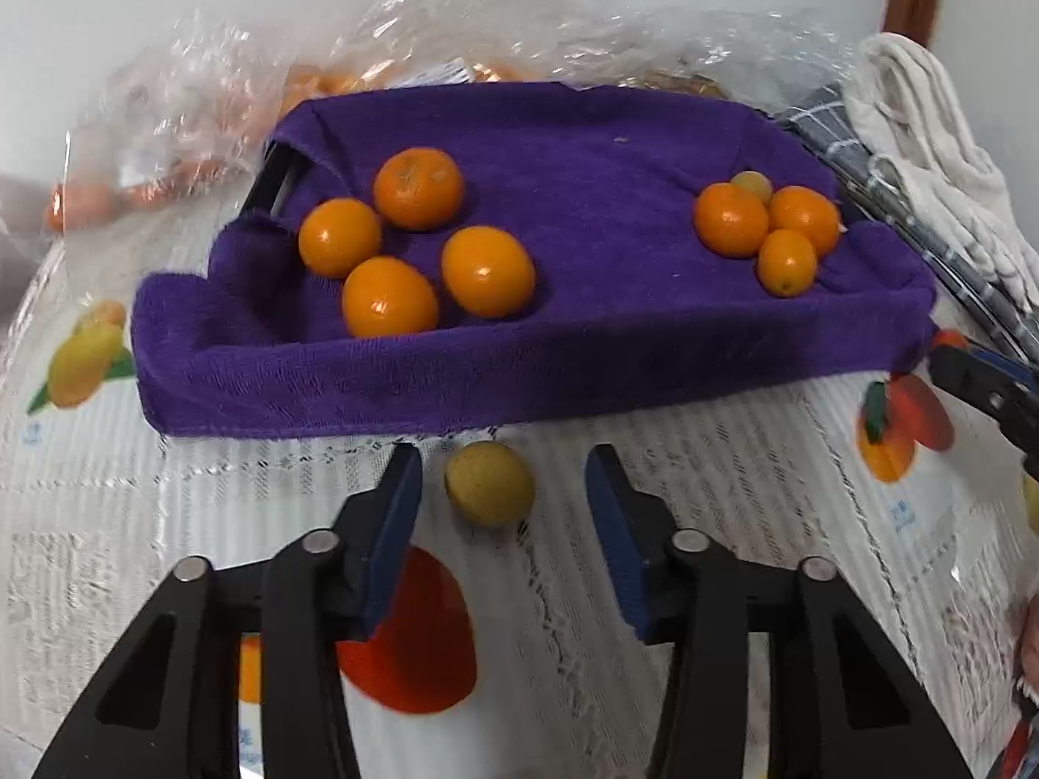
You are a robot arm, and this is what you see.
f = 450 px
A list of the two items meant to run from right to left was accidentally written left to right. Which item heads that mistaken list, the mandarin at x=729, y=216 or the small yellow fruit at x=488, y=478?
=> The small yellow fruit
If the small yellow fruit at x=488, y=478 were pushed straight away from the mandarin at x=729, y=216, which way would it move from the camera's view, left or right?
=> Left
